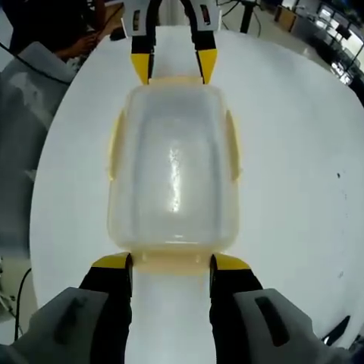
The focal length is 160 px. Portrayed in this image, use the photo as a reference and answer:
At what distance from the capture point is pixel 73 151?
20.8 centimetres

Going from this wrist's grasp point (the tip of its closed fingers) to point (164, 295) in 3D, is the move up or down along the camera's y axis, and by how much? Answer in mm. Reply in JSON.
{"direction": "down", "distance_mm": 83}

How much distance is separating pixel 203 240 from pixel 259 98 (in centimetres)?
25.7

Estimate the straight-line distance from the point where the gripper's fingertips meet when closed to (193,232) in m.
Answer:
0.042

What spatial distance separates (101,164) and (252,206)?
212mm

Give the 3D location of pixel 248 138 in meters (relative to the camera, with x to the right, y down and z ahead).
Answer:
(0.100, -0.064, 0.217)

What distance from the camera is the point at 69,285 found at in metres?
0.156

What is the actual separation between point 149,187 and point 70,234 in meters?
0.135

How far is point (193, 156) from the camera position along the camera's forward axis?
19.7 centimetres

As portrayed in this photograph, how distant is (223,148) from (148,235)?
141 millimetres

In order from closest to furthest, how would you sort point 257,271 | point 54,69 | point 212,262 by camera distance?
point 212,262, point 257,271, point 54,69

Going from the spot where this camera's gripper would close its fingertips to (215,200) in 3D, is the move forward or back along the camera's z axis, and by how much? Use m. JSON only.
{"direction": "forward", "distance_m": 0.054}

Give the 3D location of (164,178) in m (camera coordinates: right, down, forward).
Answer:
(-0.020, -0.004, 0.188)

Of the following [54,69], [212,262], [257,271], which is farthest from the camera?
[54,69]

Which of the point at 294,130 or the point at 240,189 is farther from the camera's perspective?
the point at 294,130

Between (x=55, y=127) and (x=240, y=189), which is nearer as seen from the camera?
(x=240, y=189)

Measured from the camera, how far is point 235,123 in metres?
0.223

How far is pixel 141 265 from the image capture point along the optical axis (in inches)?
4.33

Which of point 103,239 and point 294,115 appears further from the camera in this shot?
point 294,115

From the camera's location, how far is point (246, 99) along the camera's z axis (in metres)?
0.238

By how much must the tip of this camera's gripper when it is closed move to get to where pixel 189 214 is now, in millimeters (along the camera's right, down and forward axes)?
(8, -22, 47)

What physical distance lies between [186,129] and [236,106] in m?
0.102

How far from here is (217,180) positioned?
18.8cm

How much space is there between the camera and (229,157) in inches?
7.87

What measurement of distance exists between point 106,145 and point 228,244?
8.29 inches

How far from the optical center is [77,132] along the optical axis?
0.714 ft

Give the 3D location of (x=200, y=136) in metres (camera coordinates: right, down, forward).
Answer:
(0.025, -0.061, 0.206)
